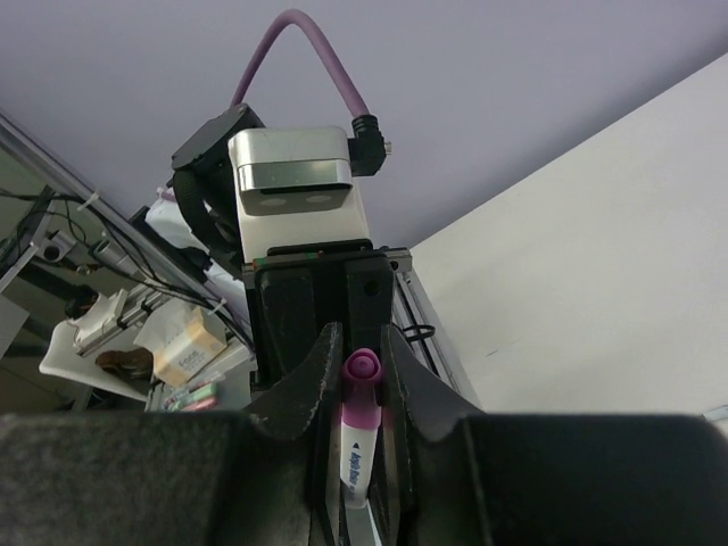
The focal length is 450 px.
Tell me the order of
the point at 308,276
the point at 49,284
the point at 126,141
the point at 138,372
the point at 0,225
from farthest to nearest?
the point at 138,372, the point at 49,284, the point at 0,225, the point at 126,141, the point at 308,276

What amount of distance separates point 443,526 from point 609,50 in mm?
830

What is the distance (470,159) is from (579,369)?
0.404m

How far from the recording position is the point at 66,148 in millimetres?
619

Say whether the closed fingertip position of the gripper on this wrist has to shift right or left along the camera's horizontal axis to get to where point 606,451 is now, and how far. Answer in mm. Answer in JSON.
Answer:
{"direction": "right", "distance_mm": 19}

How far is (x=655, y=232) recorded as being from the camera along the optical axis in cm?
55.4

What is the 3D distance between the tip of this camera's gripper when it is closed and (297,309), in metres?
0.050

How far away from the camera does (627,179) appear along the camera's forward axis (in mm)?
632

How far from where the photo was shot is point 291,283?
7.34 inches

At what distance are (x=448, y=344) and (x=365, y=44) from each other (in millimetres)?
431

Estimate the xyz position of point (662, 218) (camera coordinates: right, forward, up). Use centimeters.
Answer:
(37.3, 56.0, 7.5)

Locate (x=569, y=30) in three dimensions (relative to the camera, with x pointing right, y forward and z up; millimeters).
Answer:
(299, 657, 369)

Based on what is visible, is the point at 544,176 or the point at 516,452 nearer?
the point at 516,452

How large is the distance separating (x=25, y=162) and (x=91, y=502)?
0.741m

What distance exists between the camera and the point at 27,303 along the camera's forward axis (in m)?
2.275

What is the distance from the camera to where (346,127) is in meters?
0.679

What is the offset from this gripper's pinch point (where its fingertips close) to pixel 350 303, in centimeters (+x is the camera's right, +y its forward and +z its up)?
(-0.6, 4.5, 0.8)

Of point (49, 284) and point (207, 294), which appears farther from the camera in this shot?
point (49, 284)

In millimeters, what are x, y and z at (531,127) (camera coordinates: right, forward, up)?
(273, 741, 251)

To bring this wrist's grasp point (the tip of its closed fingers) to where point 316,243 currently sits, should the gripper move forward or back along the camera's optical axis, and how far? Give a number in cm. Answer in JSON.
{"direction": "forward", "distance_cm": 5.7}

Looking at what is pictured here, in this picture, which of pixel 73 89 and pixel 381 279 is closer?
pixel 381 279

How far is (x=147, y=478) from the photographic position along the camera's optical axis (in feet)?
0.103

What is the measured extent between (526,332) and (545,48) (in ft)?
1.426

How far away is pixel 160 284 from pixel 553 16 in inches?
29.45

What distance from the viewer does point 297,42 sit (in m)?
0.595

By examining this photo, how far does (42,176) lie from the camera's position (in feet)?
2.017

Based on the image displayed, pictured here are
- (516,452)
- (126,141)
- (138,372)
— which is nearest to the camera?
(516,452)
